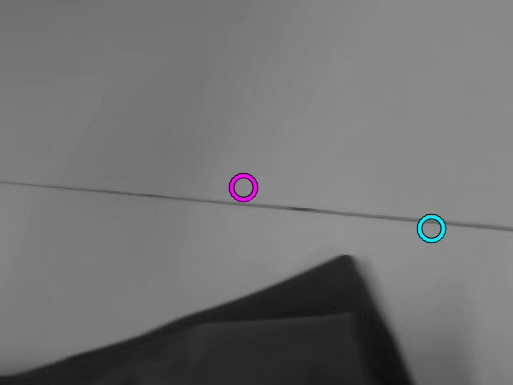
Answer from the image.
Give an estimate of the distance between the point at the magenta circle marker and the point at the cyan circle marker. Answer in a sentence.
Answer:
A straight line from the point at the magenta circle marker to the point at the cyan circle marker would be 12.7 centimetres long.
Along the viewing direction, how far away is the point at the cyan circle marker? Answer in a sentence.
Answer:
The point at the cyan circle marker lies at roughly 30.1 centimetres from the camera.
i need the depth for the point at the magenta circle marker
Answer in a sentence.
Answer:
The range from the camera to the point at the magenta circle marker is 34.0 centimetres.
